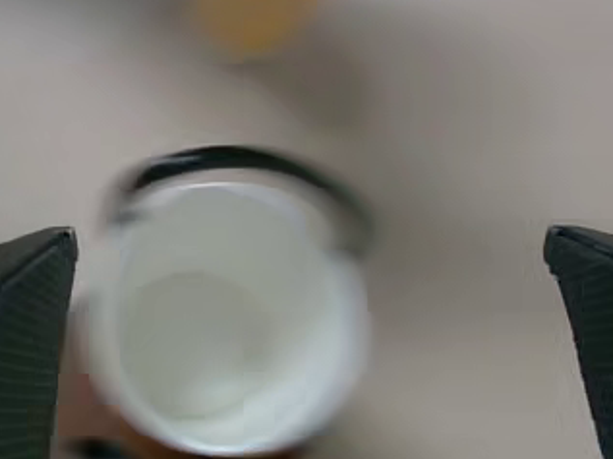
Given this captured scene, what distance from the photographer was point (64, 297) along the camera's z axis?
0.10 m

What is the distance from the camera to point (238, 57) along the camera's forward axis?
13.88 inches

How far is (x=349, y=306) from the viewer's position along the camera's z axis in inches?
8.74

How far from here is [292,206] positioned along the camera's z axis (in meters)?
0.22

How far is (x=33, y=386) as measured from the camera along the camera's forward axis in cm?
8.3

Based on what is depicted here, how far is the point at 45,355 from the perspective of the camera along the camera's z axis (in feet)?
0.29

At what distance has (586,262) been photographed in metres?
0.10
